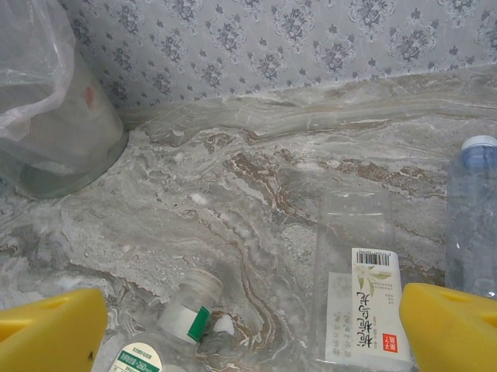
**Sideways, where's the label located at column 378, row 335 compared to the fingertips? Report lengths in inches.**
right by 3.5 inches

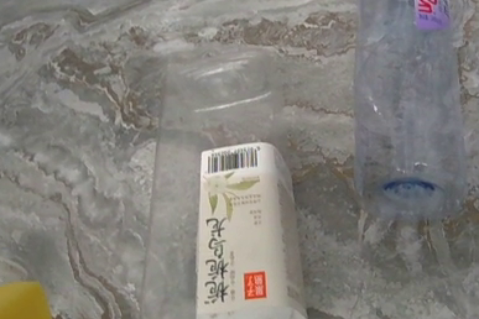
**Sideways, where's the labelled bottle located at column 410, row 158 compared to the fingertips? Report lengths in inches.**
right by 2.2 inches

